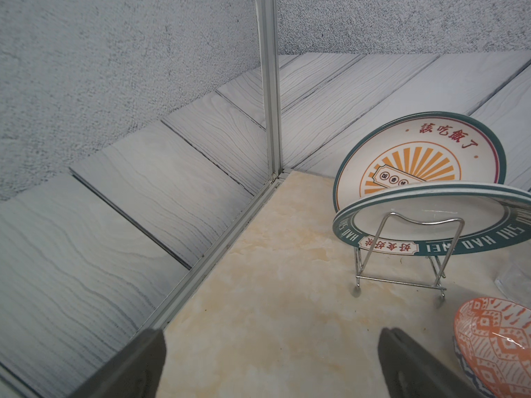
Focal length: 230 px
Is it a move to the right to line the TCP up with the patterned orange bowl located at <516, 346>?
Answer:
yep
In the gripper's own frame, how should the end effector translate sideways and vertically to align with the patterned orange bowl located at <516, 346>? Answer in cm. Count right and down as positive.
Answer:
28.3, 16.3
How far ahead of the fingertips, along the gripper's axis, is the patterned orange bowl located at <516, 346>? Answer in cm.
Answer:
10.1
